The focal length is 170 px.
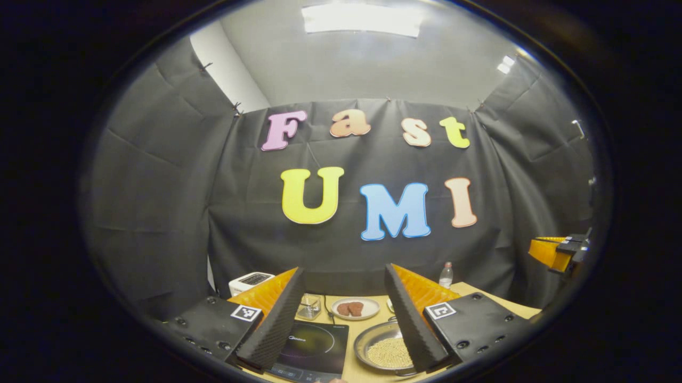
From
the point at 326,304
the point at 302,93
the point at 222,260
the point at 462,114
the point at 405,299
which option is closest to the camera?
the point at 405,299

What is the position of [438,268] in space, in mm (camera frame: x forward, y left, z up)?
(753, -540, -476)

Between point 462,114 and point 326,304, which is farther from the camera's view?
point 462,114

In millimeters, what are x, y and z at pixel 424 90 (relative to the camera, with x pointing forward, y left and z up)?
(1813, -1183, 1670)

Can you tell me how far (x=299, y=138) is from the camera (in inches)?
40.47

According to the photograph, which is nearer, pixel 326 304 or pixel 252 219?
pixel 326 304

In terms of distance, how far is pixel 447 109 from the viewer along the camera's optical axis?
102.0 centimetres

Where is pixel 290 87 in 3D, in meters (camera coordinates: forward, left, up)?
(2.098, 0.807, 1.878)

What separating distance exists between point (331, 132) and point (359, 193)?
0.50 metres

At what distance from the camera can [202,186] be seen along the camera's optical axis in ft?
2.65

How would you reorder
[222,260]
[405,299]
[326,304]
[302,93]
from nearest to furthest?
1. [405,299]
2. [326,304]
3. [222,260]
4. [302,93]

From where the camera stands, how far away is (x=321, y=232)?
33.83 inches

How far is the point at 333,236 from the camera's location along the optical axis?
0.85m

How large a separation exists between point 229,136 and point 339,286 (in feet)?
4.57

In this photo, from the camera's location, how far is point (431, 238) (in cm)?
80.3

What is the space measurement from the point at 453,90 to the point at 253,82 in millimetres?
3003

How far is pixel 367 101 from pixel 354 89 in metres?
1.34

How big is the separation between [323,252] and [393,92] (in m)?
2.48

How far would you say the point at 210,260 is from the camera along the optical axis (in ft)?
2.59

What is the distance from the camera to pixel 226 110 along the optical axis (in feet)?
3.42

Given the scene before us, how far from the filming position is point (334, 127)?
1046 mm

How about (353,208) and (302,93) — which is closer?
(353,208)

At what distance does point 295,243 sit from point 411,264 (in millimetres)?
629
